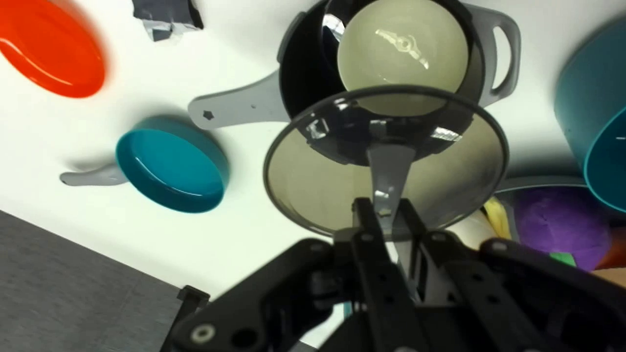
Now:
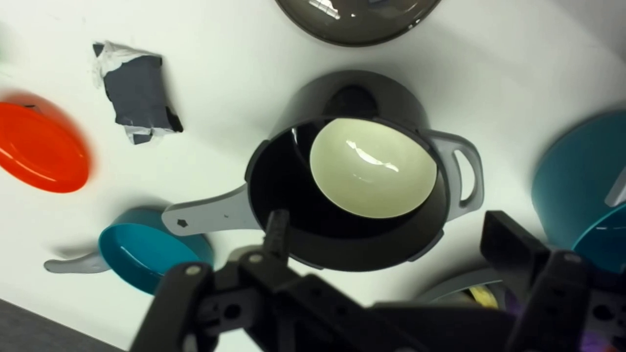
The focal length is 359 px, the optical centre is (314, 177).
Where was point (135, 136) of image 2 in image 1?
[154, 31]
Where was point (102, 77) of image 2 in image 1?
out of view
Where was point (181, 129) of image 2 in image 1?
[201, 26]
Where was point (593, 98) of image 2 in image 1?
out of view
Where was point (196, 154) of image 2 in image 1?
[216, 56]
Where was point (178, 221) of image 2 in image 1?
[204, 112]
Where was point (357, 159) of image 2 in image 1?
[386, 56]
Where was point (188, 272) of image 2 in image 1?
on the gripper
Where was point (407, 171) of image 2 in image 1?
[437, 65]
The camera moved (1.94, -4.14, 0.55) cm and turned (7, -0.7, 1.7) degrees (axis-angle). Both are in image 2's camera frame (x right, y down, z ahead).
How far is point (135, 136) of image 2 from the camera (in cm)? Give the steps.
In image 1: (154, 31)
Lens distortion: small
Without the rotation = (154, 31) rotated by (-7, 0.7, -1.7) degrees = (162, 85)
Shift in y = 85 - 136 = -51 px
Pixels from centre = 85 - 177 = -92 px
Depth = (focal length * move down - pixels from centre * move ahead) / shift = (359 * (-4.14) - (-92) * 0.55) / (-51) = (-1486.26 - (-50.6)) / (-51) = -1435.66 / (-51) = 28.2 cm
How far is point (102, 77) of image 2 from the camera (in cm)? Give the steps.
In image 1: out of view, so can't triangulate
Depth by eye ≈ 26.9 cm
